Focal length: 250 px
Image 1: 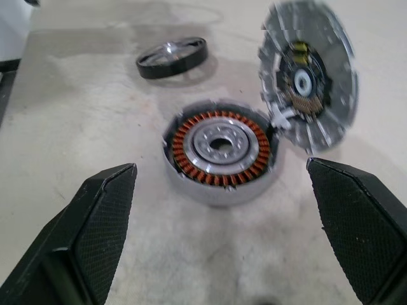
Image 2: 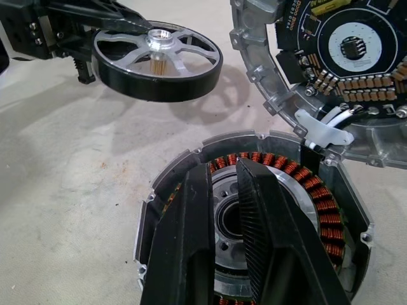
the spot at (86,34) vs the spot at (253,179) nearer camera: spot at (253,179)
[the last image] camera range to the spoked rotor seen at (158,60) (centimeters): 15.0
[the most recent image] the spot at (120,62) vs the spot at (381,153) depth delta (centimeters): 4.3
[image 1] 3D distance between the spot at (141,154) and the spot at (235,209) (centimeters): 9.3
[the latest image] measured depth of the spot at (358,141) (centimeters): 9.6
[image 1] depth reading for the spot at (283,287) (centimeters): 15.5
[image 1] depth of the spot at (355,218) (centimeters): 7.3
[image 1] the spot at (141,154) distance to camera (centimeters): 22.1
